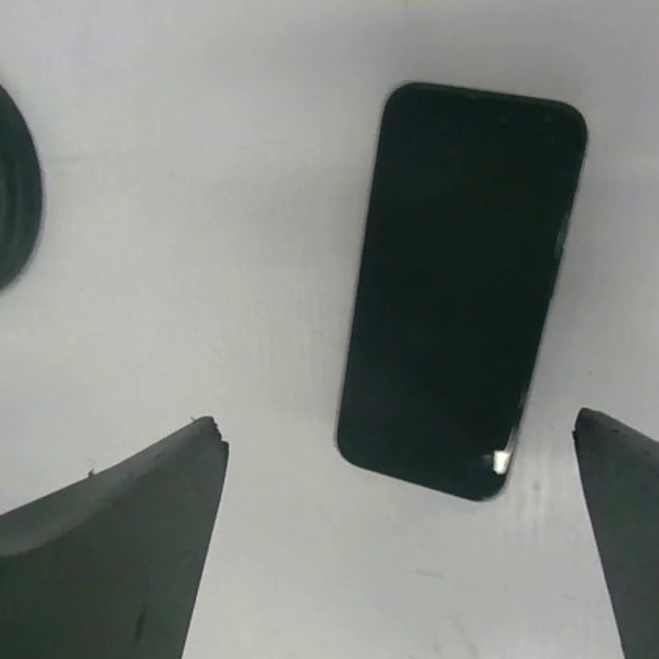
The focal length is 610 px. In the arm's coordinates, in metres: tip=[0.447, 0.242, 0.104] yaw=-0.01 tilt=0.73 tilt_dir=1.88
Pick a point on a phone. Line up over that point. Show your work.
Phone: at (474, 181)
Spot straight below the gripper: (462, 359)
Gap right in the picture ≈ 0.003 m
Gap up in the picture ≈ 0.064 m
Picture right, in the arm's axes = (cos(yaw), sin(yaw)) = (cos(-0.01), sin(-0.01)) = (1.000, -0.010)
Picture up, in the arm's axes = (-sin(yaw), cos(yaw)) = (0.010, 1.000)
Move = gap right * picture right + gap up * picture up = 0.003 * (1.000, -0.010) + 0.064 * (0.010, 1.000) = (0.004, 0.064) m
Goal = tip + move = (0.447, 0.242) + (0.004, 0.064) = (0.451, 0.306) m
Length of the move = sqrt(0.004^2 + 0.064^2) = 0.064 m
Lined up already (within 0.02 m)? 0.064 >= 0.02, so no
